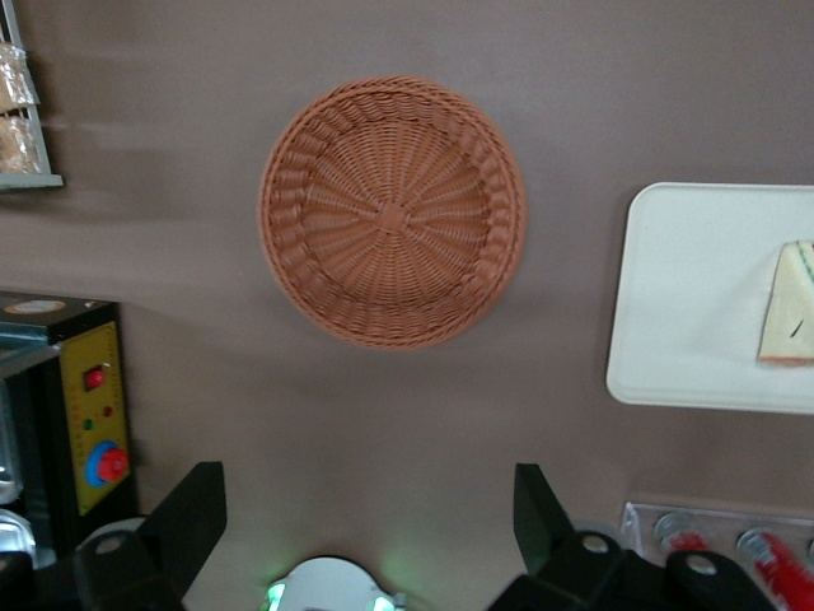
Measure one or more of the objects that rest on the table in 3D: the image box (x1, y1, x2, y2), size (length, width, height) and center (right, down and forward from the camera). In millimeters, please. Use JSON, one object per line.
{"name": "brown wicker basket", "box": [259, 76, 525, 349], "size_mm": [284, 282, 58], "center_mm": [-18, -97, 562]}

